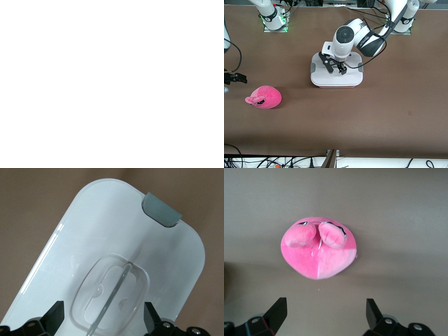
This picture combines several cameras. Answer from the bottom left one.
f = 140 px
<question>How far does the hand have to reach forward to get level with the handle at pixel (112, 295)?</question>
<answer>1.9in.</answer>
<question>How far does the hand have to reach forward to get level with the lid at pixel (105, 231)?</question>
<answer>2.0in.</answer>
